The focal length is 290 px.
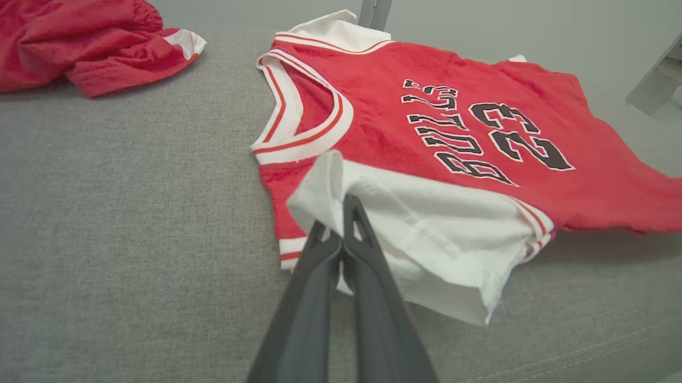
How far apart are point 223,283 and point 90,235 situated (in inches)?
3.02

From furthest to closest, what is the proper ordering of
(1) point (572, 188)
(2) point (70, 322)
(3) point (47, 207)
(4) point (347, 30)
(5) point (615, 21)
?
(5) point (615, 21) → (4) point (347, 30) → (1) point (572, 188) → (3) point (47, 207) → (2) point (70, 322)

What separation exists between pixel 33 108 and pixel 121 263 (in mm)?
157

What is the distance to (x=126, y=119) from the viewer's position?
0.654 feet

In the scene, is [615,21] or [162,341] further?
[615,21]

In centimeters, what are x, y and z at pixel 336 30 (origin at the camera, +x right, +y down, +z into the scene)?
(-0.6, -20.5, 36.0)

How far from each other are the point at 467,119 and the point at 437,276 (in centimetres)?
21.4

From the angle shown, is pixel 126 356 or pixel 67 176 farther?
pixel 67 176

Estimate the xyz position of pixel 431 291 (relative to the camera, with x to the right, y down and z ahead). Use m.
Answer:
(0.041, 0.045, 0.130)

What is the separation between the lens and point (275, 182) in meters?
0.19

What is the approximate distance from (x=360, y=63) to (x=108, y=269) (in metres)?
0.30

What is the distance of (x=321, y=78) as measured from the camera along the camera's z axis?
0.898 ft

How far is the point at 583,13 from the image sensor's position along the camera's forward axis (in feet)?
2.65

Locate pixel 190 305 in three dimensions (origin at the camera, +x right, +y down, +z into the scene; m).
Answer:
(-0.075, 0.057, 0.138)

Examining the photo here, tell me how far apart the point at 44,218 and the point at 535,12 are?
107.5 centimetres

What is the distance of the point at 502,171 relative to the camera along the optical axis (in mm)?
246

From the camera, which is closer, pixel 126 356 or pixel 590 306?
pixel 126 356

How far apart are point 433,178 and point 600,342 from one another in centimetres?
15.7

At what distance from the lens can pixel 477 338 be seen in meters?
0.17

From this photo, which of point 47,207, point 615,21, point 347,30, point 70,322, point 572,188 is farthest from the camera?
point 615,21

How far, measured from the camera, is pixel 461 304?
0.429 feet

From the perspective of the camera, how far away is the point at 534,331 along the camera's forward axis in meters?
0.18

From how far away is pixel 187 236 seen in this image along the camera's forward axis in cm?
15.6
